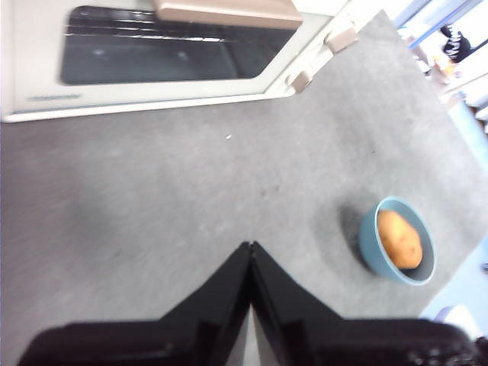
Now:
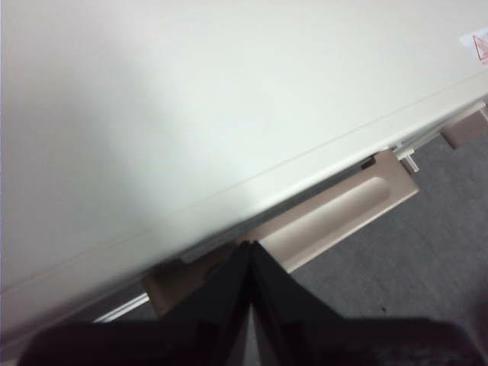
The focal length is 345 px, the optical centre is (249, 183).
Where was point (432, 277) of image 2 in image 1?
[314, 180]
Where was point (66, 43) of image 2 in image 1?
out of view
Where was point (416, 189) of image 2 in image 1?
[303, 19]
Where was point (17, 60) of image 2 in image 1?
out of view
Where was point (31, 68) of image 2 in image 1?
out of view
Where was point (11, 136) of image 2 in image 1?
out of view
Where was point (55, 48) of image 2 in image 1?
out of view
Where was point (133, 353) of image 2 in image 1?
on the gripper
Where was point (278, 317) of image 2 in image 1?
on the gripper
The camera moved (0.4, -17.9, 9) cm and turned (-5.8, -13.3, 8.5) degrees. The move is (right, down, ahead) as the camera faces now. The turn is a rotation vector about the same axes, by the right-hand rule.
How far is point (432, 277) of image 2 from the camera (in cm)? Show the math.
Match in image 1: (314, 180)
Lens distortion: small
Corrected for the turn = (314, 180) rotated by (5.8, 13.3, -8.5) degrees = (399, 127)
Parallax in y = 127 - 277 = -150 px
Pixels from centre = 127 - 183 = -56 px
Depth = (focal length * move down - pixels from centre * move ahead) / parallax = (345 * (-17.9) - (-56) * 9) / (-150) = (-6175.5 - (-504)) / (-150) = -5671.5 / (-150) = 37.8 cm
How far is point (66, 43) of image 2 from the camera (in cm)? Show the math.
Match in image 1: out of view, so can't triangulate
Depth by eye ≈ 12.3 cm
